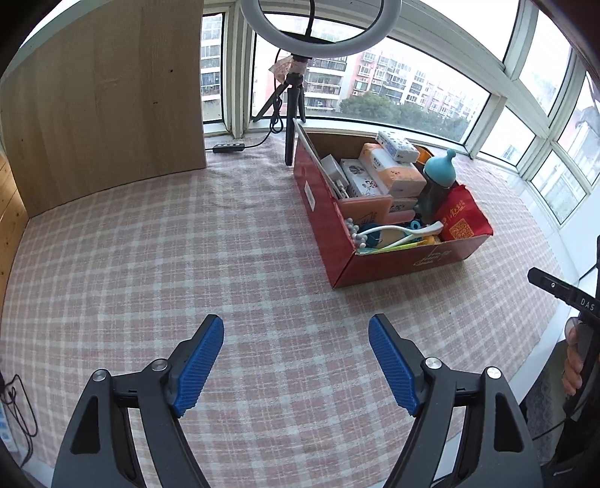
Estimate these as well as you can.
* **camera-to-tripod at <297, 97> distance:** 0.368 meters
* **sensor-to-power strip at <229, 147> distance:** 0.432 meters
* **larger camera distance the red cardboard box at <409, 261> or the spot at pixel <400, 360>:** The red cardboard box at <409, 261>
